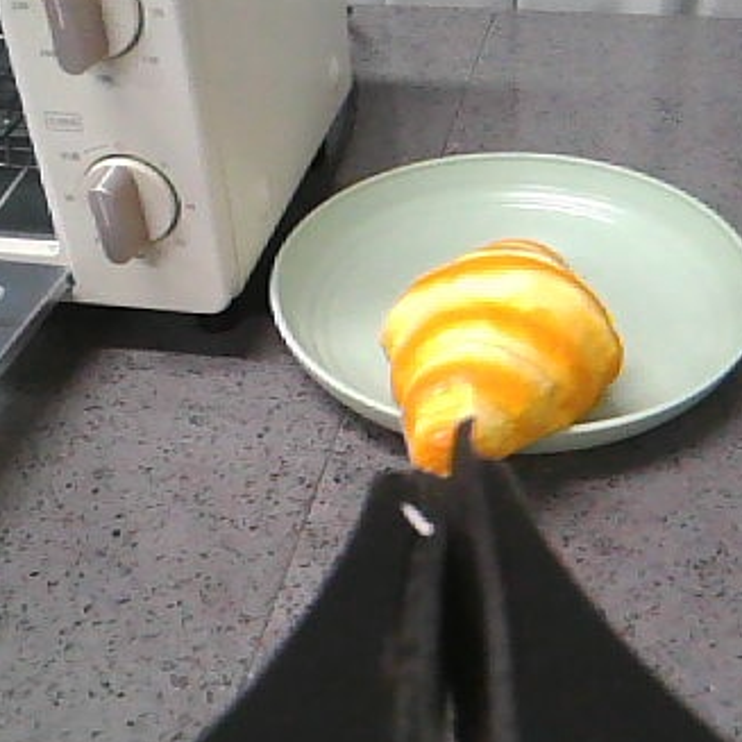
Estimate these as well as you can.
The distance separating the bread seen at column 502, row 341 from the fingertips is 9.5 in.
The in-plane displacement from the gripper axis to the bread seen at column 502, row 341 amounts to 0.8 in to the right and 3.2 in down.
